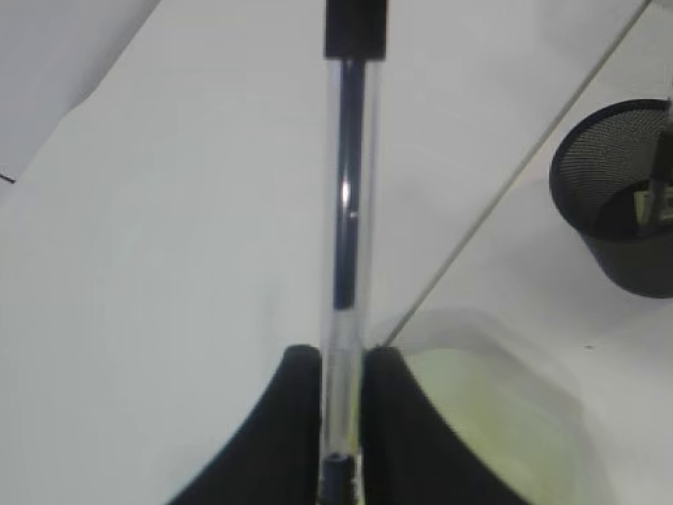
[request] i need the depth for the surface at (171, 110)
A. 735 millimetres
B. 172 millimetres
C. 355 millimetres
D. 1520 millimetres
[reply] A. 735 millimetres
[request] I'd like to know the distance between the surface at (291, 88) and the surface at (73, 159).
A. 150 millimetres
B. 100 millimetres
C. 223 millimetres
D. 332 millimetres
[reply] D. 332 millimetres
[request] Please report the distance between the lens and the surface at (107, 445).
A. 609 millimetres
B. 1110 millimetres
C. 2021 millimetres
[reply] A. 609 millimetres
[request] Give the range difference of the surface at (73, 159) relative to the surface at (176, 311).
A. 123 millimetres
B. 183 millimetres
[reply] B. 183 millimetres
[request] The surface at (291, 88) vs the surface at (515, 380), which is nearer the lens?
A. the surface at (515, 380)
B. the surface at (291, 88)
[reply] A. the surface at (515, 380)
